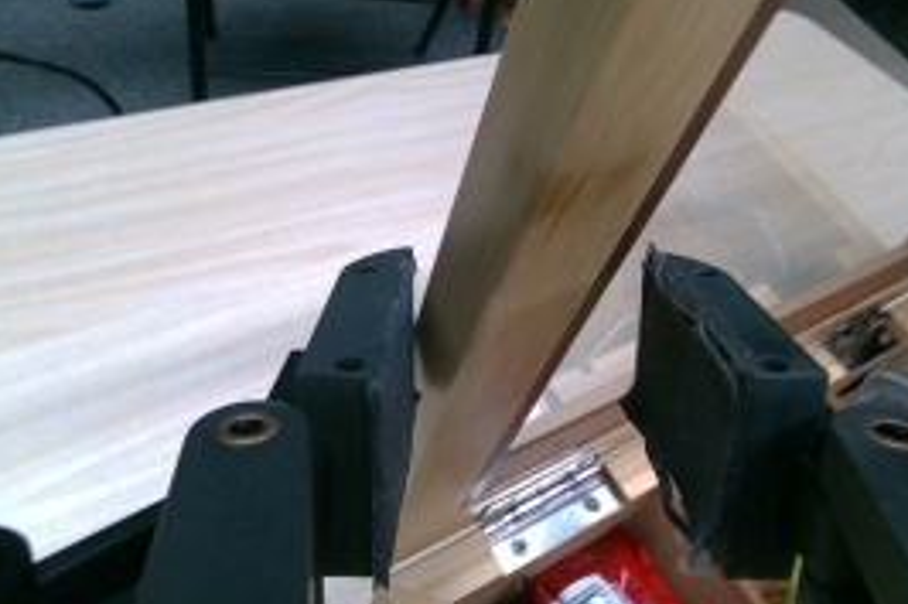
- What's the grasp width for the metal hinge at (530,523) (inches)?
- Just about 0.6 inches.
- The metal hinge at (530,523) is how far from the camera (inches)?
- I'd estimate 7.1 inches.
